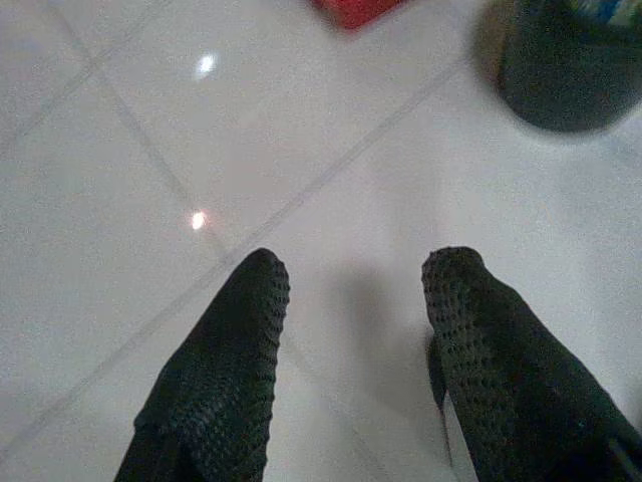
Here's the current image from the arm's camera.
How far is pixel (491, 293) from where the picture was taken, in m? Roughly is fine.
It's roughly 0.08 meters from the lens.
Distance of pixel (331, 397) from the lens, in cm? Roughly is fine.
The camera is 60 centimeters from pixel (331, 397).
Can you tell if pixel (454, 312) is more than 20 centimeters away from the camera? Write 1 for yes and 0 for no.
0
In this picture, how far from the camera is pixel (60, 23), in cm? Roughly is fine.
Roughly 87 centimeters from the viewpoint.
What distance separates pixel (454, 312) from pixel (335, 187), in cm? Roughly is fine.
It comes to 61 centimeters.
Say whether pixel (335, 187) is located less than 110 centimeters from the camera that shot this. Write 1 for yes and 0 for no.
1
